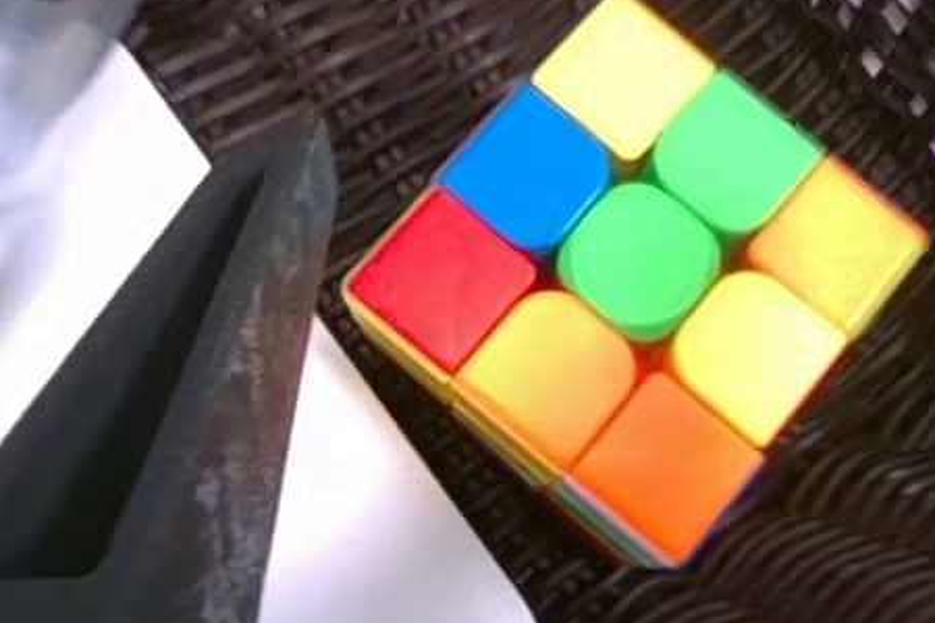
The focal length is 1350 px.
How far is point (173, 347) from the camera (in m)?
0.094
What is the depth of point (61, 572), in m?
0.077
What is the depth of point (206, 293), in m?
0.099
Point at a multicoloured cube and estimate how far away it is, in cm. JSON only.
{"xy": [638, 266], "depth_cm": 17.4}
